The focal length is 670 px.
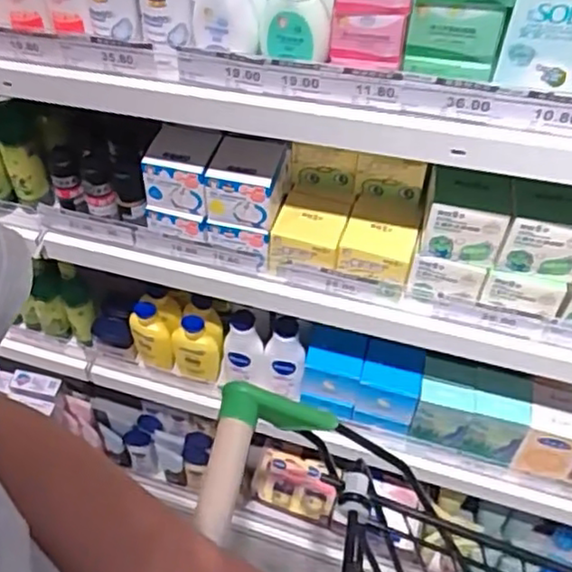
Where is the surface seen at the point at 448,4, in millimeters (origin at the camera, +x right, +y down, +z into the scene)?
(117, -203, 478)

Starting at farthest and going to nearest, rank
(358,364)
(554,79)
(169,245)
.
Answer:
(358,364) → (169,245) → (554,79)

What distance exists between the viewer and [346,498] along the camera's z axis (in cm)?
53.5

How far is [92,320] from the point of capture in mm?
999

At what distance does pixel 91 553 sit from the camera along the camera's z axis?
0.387 m

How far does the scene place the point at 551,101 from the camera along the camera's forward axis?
0.514 m

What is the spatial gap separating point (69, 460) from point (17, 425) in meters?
0.036

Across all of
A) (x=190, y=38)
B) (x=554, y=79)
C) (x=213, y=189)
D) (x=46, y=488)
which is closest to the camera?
(x=46, y=488)

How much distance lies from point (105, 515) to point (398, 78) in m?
0.377

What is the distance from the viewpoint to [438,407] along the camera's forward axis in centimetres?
89.5

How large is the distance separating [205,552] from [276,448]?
77.6cm

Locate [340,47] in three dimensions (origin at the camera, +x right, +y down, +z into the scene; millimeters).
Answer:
(43, -190, 521)

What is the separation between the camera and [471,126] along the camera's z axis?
549 millimetres

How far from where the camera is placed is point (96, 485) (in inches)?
15.42

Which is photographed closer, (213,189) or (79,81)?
(79,81)

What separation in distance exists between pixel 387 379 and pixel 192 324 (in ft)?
0.867

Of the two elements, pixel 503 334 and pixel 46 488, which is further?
pixel 503 334

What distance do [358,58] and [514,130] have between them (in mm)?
135

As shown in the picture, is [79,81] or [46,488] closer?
[46,488]

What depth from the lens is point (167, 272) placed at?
30.83 inches

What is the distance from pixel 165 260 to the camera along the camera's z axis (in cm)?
78.5

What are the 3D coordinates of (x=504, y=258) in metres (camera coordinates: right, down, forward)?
(0.208, -0.030, 0.683)

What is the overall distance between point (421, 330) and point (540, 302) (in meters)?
0.119
